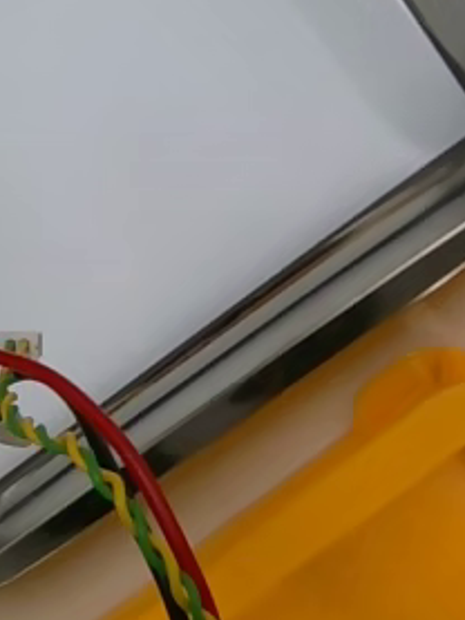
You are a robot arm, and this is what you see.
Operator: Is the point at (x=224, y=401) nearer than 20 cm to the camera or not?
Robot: nope
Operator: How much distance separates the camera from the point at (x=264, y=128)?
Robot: about 27 cm
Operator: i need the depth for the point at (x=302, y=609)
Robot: about 31 cm
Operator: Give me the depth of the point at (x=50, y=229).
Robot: about 28 cm
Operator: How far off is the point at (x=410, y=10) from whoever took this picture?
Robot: about 26 cm
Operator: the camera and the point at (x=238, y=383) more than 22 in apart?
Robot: nope
